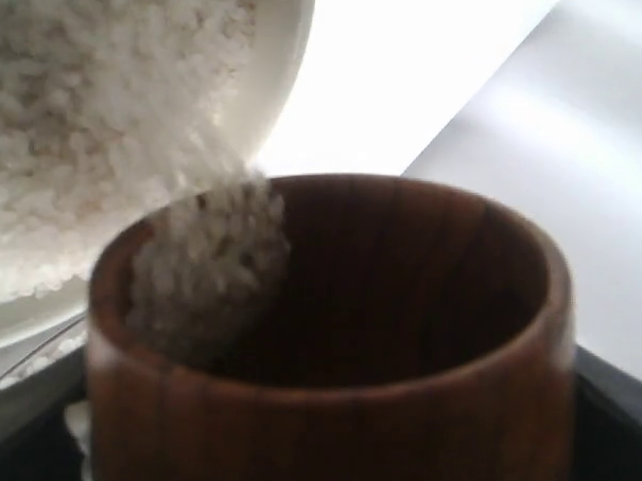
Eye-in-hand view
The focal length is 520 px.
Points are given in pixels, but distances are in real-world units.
Query: Straight-line distance, point column 276, row 15 to point column 72, row 371? Round it. Write numbers in words.
Result: nine centimetres
Query: Compare the depth of point column 276, row 15 and point column 72, row 371; which is closer to the camera?
Result: point column 72, row 371
Query: Could you check if point column 618, row 287 is closer to the camera than 80 centimetres?
Result: yes
Query: What is the direct line distance between point column 618, row 287 and point column 597, row 340? Round it. Write numbers in words.
Result: five centimetres
